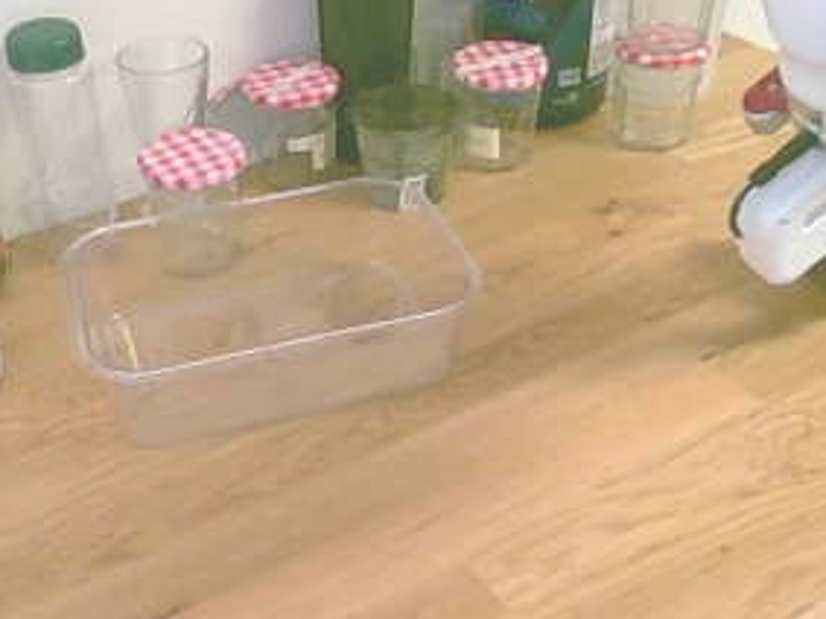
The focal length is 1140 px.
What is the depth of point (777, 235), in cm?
66.4
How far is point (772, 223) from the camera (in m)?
0.657
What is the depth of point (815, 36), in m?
0.564
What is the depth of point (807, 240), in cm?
68.1
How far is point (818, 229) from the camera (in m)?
0.679
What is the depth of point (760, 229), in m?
0.664
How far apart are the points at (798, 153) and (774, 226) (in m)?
0.043
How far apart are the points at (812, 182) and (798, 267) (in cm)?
6.6
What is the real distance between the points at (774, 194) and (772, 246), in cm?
3.2
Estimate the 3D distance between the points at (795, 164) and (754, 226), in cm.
4.1
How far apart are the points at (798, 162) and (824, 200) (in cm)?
3.5
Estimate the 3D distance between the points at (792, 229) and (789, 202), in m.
0.022
